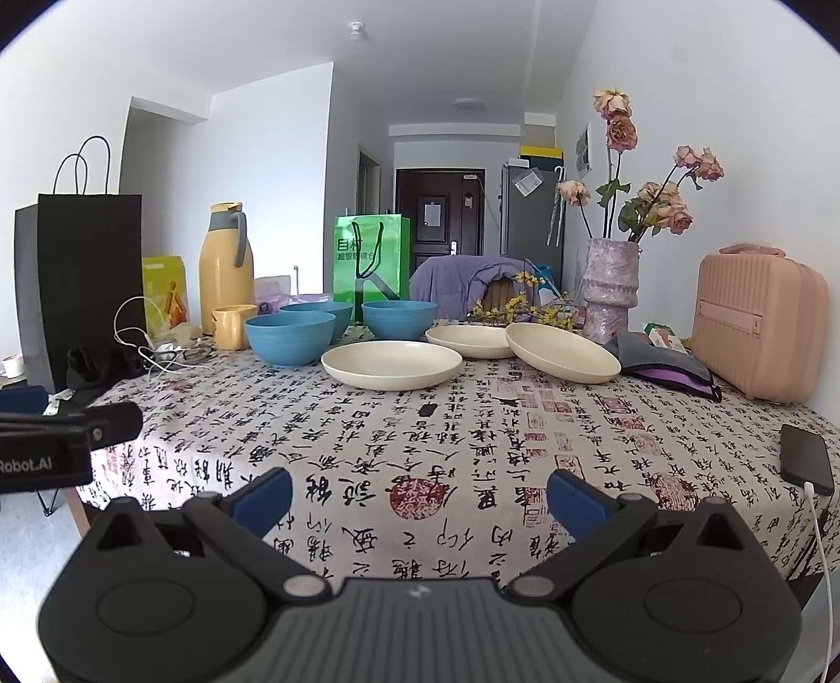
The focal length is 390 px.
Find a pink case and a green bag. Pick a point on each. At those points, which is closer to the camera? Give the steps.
Pink case: at (736, 297), depth ≈ 48.6 cm
Green bag: at (371, 247), depth ≈ 86.8 cm
Compare the depths: 48.6 < 86.8
Closer: pink case
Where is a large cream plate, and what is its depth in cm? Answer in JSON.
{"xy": [558, 352], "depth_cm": 61.3}
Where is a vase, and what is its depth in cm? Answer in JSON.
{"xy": [610, 276], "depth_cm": 74.7}
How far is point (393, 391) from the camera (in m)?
0.472
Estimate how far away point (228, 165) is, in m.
2.841
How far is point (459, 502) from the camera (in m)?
0.270
